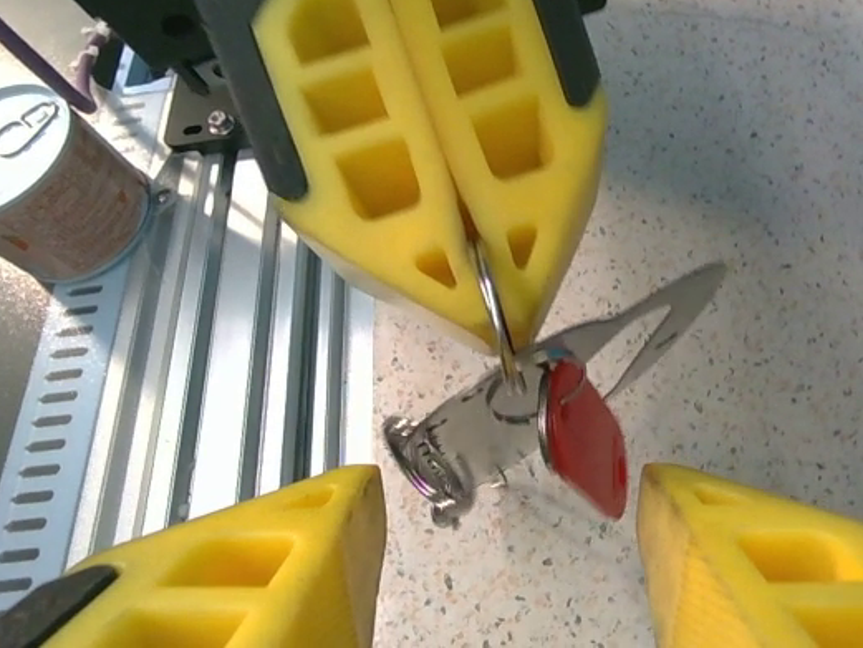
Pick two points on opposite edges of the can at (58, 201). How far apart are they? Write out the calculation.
True span ≈ 9.0 cm
Edge pixels: (58, 96), (58, 282)
Apparent span = 282 - 96 = 186 px
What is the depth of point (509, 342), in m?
0.09
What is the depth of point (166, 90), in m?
0.38
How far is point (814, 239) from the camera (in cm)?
29.0
